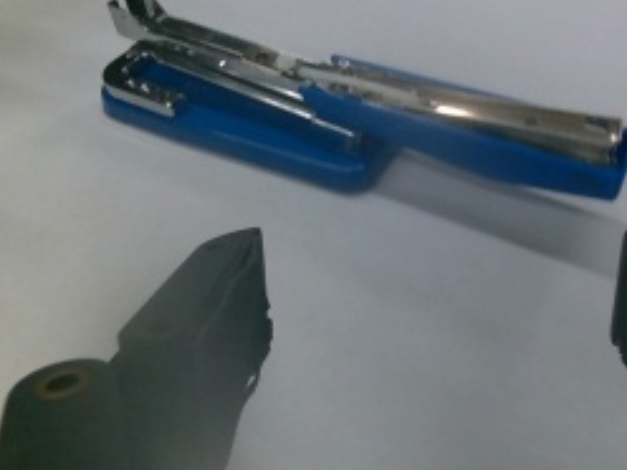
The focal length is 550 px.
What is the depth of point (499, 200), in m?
0.200
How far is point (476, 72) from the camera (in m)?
0.253
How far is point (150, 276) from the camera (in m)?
0.182
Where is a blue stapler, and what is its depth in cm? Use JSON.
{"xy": [319, 120], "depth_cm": 20.2}
